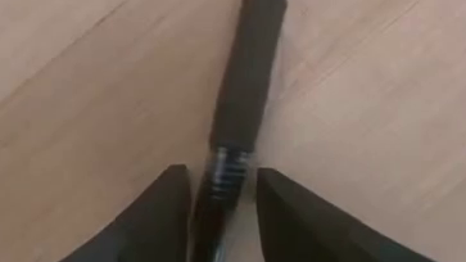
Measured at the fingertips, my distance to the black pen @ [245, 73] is 0.033m.
